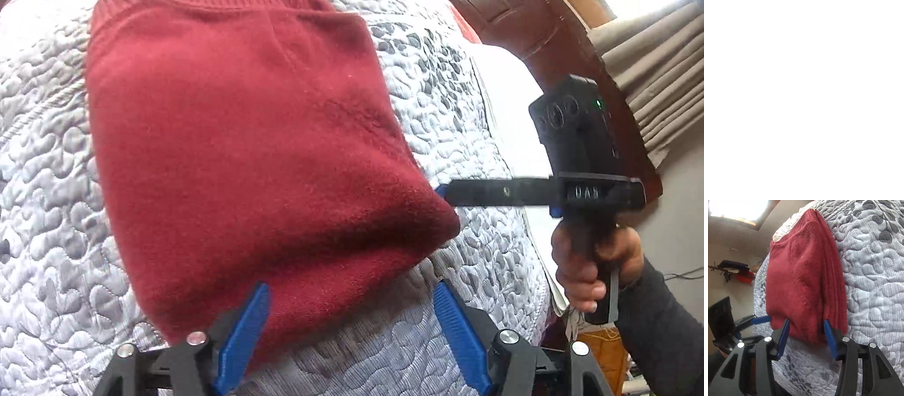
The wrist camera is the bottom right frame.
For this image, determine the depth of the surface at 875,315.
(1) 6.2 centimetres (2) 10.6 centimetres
(2) 10.6 centimetres
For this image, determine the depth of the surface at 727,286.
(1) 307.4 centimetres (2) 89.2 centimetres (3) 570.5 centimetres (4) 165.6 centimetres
(4) 165.6 centimetres
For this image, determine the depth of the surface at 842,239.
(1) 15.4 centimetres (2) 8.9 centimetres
(1) 15.4 centimetres
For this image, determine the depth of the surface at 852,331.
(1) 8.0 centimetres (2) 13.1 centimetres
(2) 13.1 centimetres
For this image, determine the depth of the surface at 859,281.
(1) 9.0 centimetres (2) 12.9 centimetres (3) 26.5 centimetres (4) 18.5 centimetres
(2) 12.9 centimetres
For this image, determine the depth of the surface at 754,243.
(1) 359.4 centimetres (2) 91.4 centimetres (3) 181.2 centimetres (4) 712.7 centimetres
(3) 181.2 centimetres
